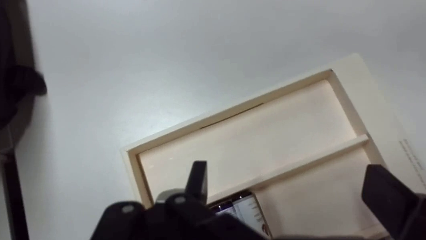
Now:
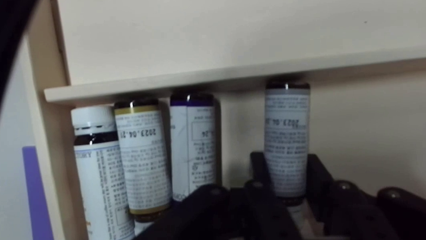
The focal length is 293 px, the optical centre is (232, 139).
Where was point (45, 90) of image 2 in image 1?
hidden
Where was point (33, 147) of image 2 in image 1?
out of view
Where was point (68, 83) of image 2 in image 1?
hidden
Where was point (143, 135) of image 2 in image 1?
hidden
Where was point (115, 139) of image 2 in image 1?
hidden
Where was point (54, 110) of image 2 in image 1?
hidden
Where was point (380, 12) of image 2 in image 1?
[299, 139]
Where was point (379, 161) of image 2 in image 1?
[327, 212]
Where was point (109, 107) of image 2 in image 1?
hidden
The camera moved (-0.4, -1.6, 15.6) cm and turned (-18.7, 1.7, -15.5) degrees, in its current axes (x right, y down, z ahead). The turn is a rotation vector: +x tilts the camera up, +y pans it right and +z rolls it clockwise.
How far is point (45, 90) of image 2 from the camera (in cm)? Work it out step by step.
Same point in image 1: hidden, so can't triangulate
Depth by eye ≈ 14.5 cm
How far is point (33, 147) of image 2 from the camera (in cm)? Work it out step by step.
Same point in image 1: out of view, so can't triangulate
Depth by eye ≈ 17.4 cm
